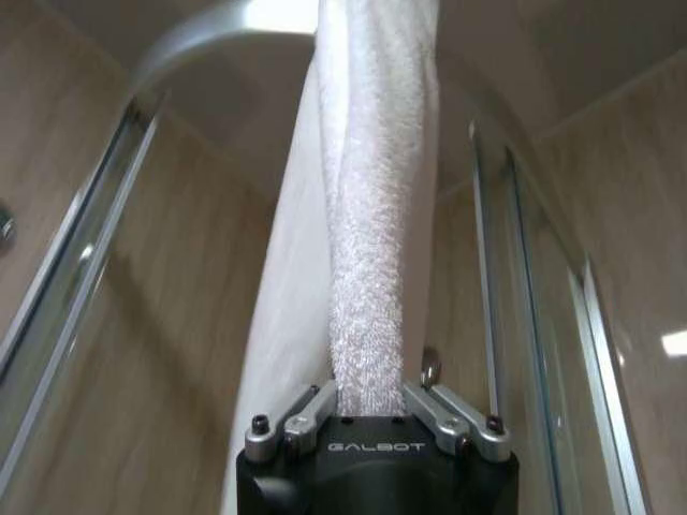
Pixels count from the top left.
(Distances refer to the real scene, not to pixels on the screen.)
The estimated distance from point column 220, row 474 to point column 561, row 173 is 114.2 centimetres.
Looking at point column 661, row 209 and point column 630, row 487, the one further back is point column 661, row 209.
The range from the camera to point column 561, row 173 is 98.5 centimetres.
The distance between the lens and point column 220, row 474 is 94.1 centimetres.
The estimated depth of point column 476, row 28 from the camera is 86.0 centimetres.
